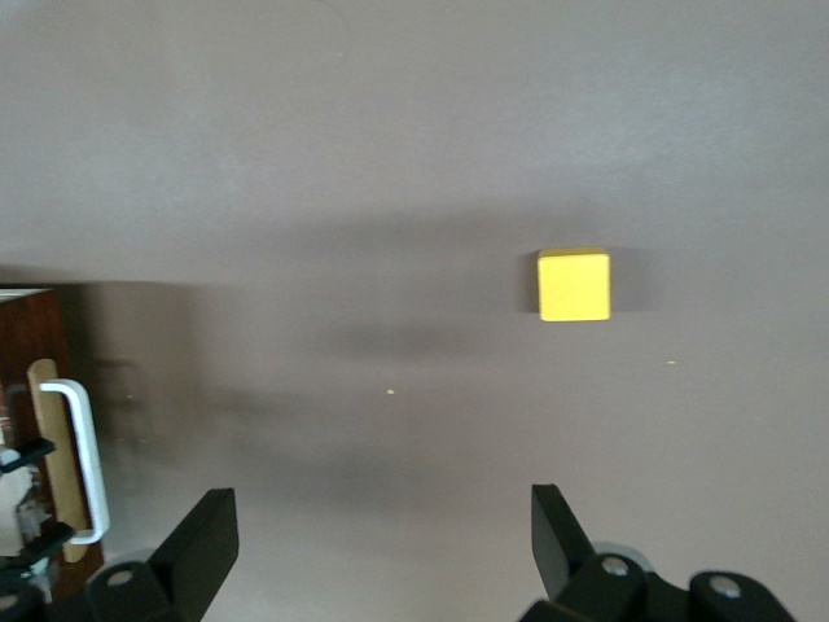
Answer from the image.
> How about the small bright-yellow cube, does it exceed 10cm across?
nope
> What's the length of the vector from the white handle at (73, 389) to the small bright-yellow cube at (574, 275)?
44.6cm
> For this photo, is the small bright-yellow cube or the white handle closer to the camera?
the small bright-yellow cube
